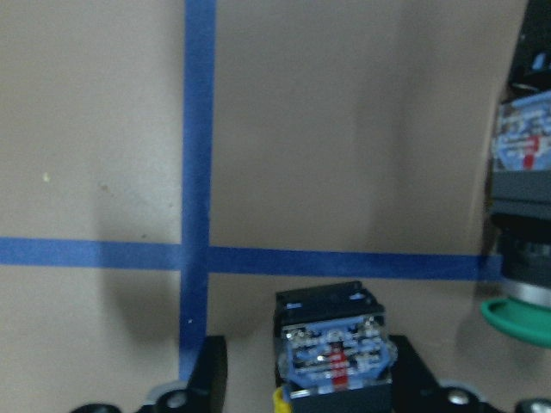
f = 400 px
Can you tell how far point (85, 232) is from the camera?
A. 6.7 cm
B. 13.9 cm
C. 59.7 cm
D. 28.8 cm
Answer:
B
Need depth of point (419, 151) from the camera.
A. 4.5 cm
B. 14.3 cm
C. 8.0 cm
Answer:
B
Give me the depth of point (312, 113).
A. 13.8 cm
B. 27.4 cm
C. 7.0 cm
D. 3.5 cm
Answer:
A
What is the depth value of point (280, 135)?
A. 31.7 cm
B. 47.9 cm
C. 13.9 cm
D. 21.0 cm
Answer:
C
What's the depth to point (139, 30)?
A. 25.6 cm
B. 13.0 cm
C. 6.6 cm
Answer:
B
distance camera point (10, 105)
A. 7.9 cm
B. 21.6 cm
C. 4.8 cm
D. 13.1 cm
Answer:
D
i need the depth for point (148, 134)
A. 105.8 cm
B. 13.5 cm
C. 26.9 cm
D. 53.3 cm
Answer:
B
